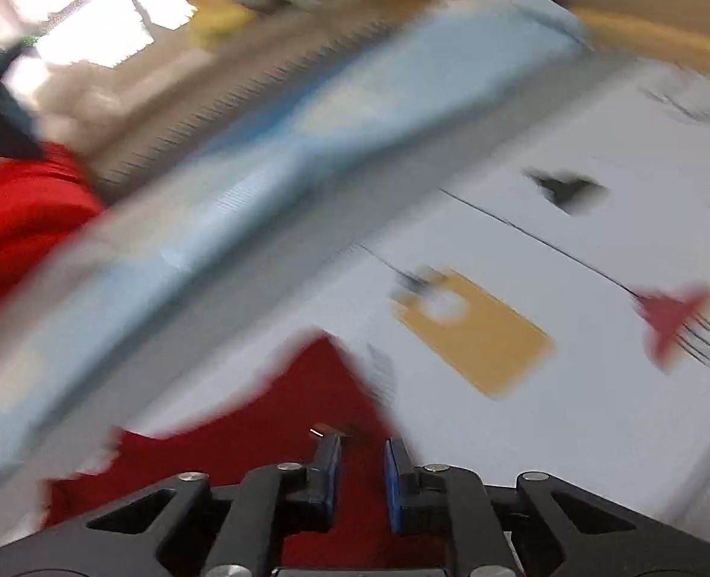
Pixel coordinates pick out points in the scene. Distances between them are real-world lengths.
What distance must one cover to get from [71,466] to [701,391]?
0.510m

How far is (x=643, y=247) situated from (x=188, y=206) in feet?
1.675

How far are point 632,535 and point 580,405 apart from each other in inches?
7.28

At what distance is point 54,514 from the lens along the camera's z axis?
0.911ft

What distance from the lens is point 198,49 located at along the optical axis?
0.966 meters

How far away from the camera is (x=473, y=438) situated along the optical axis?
23.5cm

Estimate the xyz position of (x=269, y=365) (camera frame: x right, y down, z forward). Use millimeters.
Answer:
(-65, 58, 337)

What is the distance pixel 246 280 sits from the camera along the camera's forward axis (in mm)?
430

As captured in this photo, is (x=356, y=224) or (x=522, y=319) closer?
(x=522, y=319)

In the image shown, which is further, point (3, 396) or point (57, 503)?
point (3, 396)

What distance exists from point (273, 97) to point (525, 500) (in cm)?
93.2

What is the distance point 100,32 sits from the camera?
1320 mm

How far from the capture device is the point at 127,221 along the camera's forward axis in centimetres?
55.7

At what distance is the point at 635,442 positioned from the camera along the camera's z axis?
19.3 centimetres

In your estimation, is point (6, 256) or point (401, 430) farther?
point (6, 256)

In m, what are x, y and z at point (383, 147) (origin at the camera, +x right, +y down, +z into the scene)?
(0.032, -0.163, 0.501)

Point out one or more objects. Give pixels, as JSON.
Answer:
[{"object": "sweater", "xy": [307, 419]}]

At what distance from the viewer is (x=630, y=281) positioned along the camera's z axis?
264 mm
